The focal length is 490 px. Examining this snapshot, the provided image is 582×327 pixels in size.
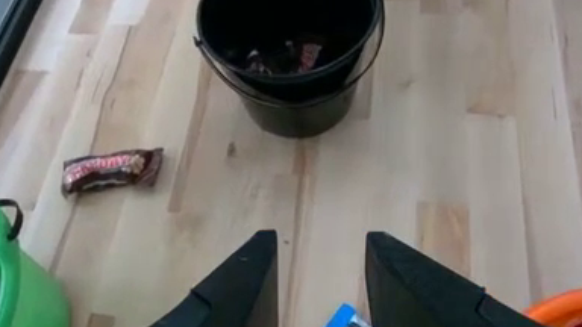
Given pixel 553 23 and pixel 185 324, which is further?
pixel 553 23

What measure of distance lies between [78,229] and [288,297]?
0.672ft

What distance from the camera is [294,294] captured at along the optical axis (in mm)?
399

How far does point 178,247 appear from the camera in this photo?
1.403ft

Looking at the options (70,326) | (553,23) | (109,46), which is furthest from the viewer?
(109,46)

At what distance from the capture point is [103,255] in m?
0.430

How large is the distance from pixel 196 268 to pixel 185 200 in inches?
2.58

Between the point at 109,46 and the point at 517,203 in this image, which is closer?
the point at 517,203

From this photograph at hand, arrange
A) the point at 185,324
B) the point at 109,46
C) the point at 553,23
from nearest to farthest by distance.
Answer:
the point at 185,324
the point at 553,23
the point at 109,46

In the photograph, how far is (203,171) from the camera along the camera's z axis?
46.0 centimetres

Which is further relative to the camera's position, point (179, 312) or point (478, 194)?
point (478, 194)

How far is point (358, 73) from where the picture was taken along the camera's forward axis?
0.392 m

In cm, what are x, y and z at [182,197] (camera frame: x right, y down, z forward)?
(-10.0, 3.1, 44.9)

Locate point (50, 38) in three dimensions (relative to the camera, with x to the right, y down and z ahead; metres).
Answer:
(-0.279, -0.145, 0.560)

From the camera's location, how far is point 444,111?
1.524 ft

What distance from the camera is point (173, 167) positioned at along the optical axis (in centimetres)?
46.5

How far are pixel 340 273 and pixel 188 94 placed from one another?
0.782 feet

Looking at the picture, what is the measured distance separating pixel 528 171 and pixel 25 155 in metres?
0.478

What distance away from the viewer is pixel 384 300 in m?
0.092

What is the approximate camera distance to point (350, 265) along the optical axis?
40.6 centimetres

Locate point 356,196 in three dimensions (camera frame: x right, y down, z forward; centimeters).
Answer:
(5.7, 2.9, 43.4)

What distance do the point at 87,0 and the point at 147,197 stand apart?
28.4 cm

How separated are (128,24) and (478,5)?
1.263 feet
